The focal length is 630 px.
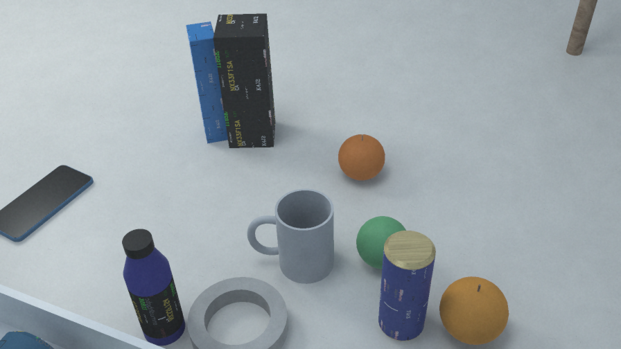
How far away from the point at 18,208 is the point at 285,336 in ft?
1.441

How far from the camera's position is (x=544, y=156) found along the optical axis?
0.950 meters

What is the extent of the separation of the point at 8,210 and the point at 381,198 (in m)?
0.524

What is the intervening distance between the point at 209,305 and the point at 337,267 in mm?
169

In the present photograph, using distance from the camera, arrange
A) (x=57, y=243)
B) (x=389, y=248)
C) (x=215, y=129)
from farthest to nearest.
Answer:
(x=215, y=129)
(x=57, y=243)
(x=389, y=248)

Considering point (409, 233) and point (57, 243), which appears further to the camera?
point (57, 243)

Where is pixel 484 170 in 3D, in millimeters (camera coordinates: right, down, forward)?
(258, -6, 929)

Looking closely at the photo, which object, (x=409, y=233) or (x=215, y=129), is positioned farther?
(x=215, y=129)

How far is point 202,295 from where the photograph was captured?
74.2 cm

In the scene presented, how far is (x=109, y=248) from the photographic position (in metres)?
0.834

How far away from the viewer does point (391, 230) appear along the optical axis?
75.8cm

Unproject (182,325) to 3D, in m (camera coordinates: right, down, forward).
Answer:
(-0.148, 0.175, 0.727)

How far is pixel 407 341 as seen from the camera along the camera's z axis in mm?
715

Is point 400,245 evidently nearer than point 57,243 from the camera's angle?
Yes

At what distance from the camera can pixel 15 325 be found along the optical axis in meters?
0.736

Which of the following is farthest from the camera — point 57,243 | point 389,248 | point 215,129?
point 215,129

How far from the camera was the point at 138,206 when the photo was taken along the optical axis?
2.930ft

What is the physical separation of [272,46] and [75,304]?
64.1cm

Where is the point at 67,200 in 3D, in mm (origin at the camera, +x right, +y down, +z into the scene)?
(-346, 37, 896)

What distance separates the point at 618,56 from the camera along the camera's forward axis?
115.4 cm

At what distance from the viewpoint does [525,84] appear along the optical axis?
109.5cm

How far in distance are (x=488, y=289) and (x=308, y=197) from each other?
0.237 m

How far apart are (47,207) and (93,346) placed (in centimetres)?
28.2
